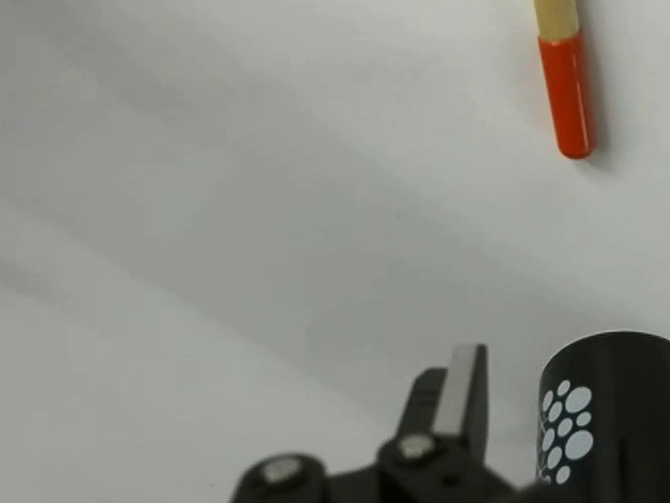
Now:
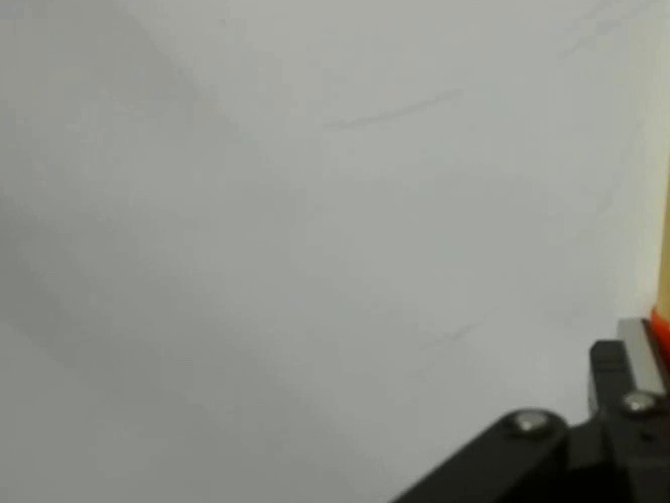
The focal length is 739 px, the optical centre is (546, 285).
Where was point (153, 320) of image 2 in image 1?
[204, 71]
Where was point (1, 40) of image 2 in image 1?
out of view
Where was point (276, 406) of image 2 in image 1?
[297, 129]
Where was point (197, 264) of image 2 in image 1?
[231, 27]
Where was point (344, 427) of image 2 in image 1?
[345, 140]
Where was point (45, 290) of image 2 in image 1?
[123, 55]
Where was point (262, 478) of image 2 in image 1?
[292, 184]
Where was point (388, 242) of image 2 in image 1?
[361, 0]
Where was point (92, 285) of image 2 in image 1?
[157, 49]
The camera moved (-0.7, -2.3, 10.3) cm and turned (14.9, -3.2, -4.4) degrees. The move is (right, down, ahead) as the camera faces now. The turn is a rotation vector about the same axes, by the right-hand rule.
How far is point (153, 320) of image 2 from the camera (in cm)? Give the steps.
Match in image 1: (204, 71)
Lens distortion: small
Corrected for the turn = (204, 71) rotated by (-14.9, 3.2, 4.4) degrees = (275, 249)
Disparity in x = 275 - 153 = 122 px
Pixels from centre = 275 - 546 = -271 px
Depth = (focal length × move right - pixels from centre × move ahead) / disparity = (739 × (-0.7) - (-271) × 10.3) / 122 = (-517.3 - (-2791.3)) / 122 = 2274 / 122 = 18.6 cm
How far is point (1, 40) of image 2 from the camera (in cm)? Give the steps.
Match in image 1: out of view, so can't triangulate
Depth ≈ 15.8 cm
